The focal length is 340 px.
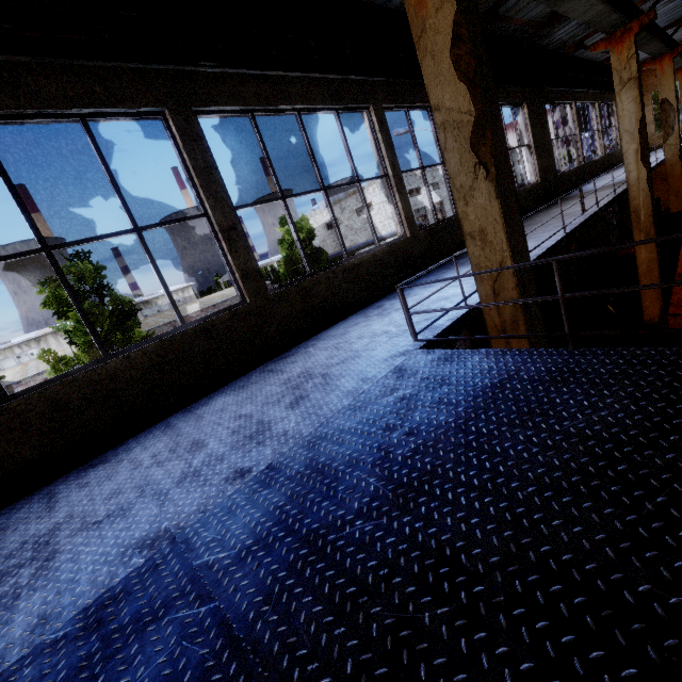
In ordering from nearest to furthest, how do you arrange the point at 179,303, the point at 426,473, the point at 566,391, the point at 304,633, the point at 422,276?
the point at 304,633, the point at 426,473, the point at 566,391, the point at 422,276, the point at 179,303

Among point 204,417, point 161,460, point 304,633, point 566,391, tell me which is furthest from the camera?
point 204,417

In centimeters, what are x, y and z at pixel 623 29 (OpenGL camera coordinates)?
(686, 756, -827)

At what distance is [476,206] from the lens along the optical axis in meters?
3.65

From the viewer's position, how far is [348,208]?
43.8 meters

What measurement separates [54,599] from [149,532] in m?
0.50

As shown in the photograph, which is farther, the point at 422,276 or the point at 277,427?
the point at 422,276

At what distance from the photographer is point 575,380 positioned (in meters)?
2.04

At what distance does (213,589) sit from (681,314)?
1210cm

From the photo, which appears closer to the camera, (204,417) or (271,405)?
(271,405)

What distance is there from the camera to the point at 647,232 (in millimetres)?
9508

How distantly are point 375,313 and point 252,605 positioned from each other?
465 centimetres

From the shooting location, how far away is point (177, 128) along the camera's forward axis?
14.5ft

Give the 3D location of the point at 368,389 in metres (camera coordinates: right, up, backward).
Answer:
(0.24, -0.42, -2.96)

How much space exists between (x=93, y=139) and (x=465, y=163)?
4.16 metres

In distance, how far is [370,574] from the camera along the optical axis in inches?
52.4

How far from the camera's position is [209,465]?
2668 millimetres

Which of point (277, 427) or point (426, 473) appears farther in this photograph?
point (277, 427)

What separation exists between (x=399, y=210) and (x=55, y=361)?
1691 cm

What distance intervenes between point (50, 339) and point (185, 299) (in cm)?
1487

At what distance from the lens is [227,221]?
4.80 meters

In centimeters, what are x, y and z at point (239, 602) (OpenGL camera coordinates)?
(-42, -109, -142)

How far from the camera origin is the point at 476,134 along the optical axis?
11.2 ft
